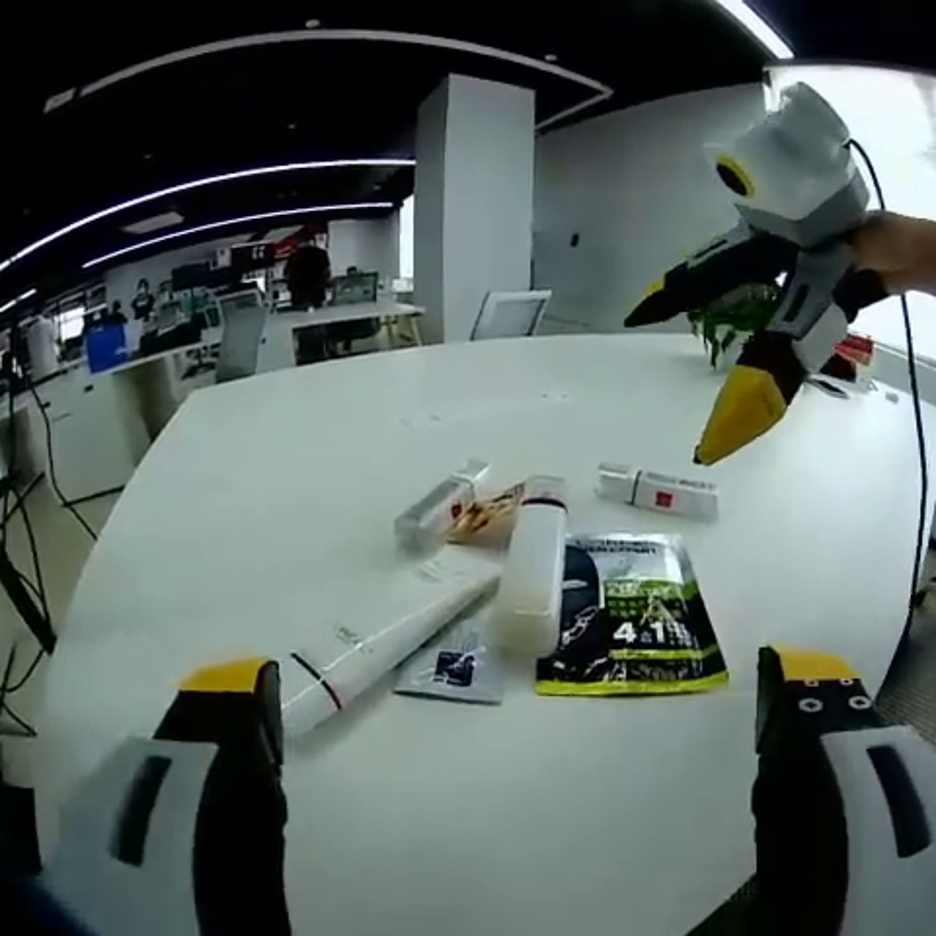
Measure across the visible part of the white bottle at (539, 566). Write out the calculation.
Physical size ≈ 3.5 cm
Edges: (505, 564), (562, 568)
Size in pixels = √((562 - 505)² + (568 - 564)²) = 57 px
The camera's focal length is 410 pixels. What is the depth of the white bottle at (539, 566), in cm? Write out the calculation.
Depth = focal length × physical size / size in pixels = 410 × 3.5 / 57 = 25.2 cm
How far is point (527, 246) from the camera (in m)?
2.81
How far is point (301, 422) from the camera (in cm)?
58.6
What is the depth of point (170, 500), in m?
0.36
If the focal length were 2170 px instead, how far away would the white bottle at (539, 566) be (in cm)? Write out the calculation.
Depth = focal length × physical size / size in pixels = 2170 × 3.5 / 57 = 133.2 cm
